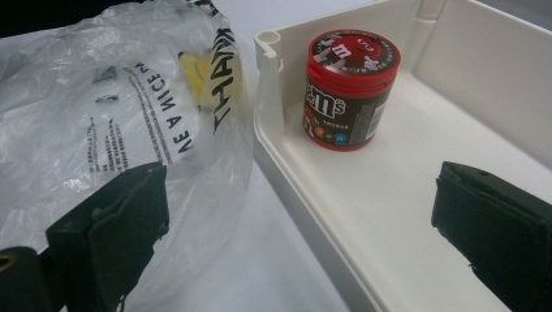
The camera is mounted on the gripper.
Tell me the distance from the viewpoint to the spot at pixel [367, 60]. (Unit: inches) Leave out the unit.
7.4
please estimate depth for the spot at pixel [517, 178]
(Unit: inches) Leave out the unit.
8.6
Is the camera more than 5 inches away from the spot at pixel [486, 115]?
Yes
